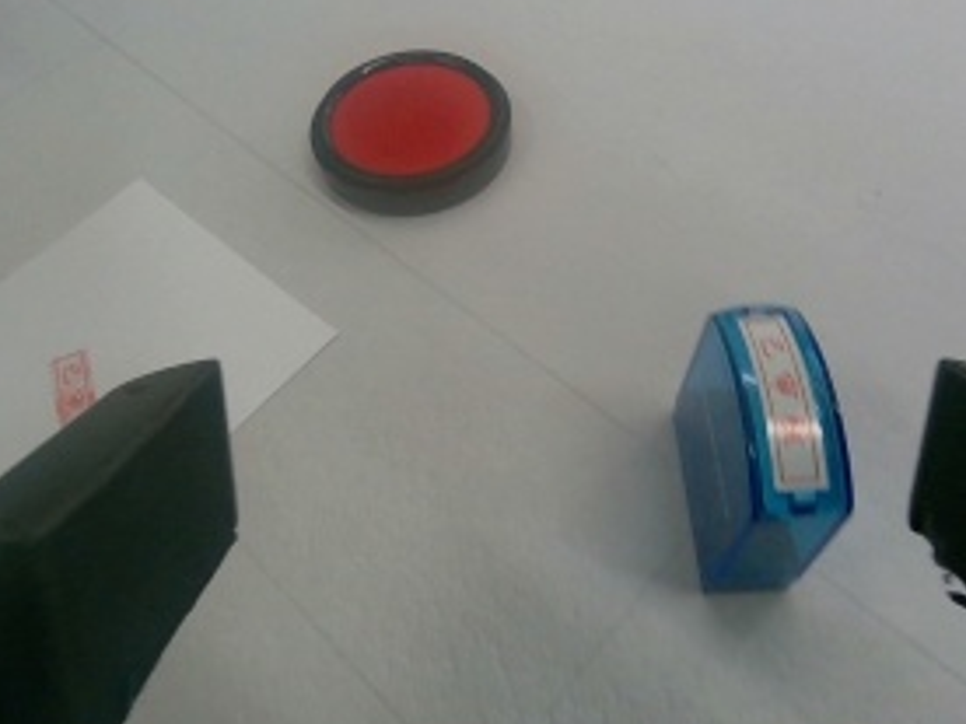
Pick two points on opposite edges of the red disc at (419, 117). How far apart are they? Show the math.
True size ≈ 5.4 cm
Endpoints: (335, 139), (488, 100)
Size in pixels = √((488 − 335)² + (139 − 100)²) = 158 px
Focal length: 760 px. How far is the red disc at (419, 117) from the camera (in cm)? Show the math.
Distance from the camera = focal length × true size ÷ size in pixels = 760 × 5.4 ÷ 158 = 26.0 cm
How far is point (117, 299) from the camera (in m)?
0.244
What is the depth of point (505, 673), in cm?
17.8
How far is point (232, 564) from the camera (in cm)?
19.6
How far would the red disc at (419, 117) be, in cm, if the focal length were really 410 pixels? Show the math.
Distance from the camera = focal length × true size ÷ size in pixels = 410 × 5.4 ÷ 158 = 14.0 cm
